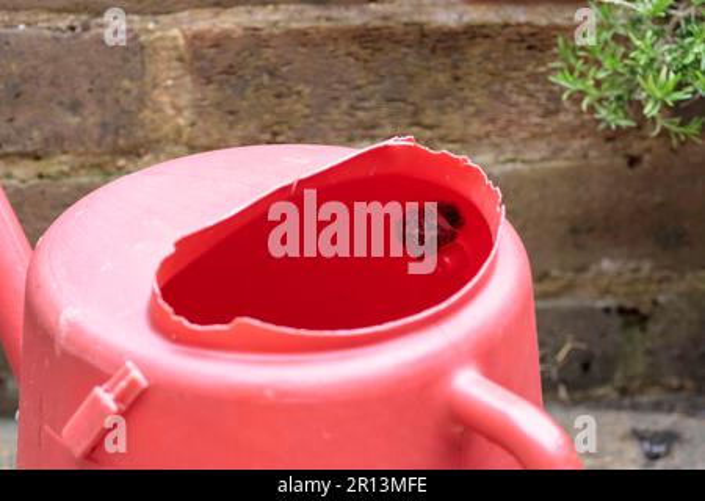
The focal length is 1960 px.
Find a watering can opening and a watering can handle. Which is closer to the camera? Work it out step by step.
Watering can opening: at (336, 248), depth ~ 81.9 cm
Watering can handle: at (511, 423), depth ~ 66.9 cm
Comparison: 66.9 < 81.9
Closer to the camera: watering can handle
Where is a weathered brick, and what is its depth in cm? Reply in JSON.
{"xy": [381, 80], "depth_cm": 102.8}
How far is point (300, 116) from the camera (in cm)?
103.8
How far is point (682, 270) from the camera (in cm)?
110.0
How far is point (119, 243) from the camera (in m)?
0.767
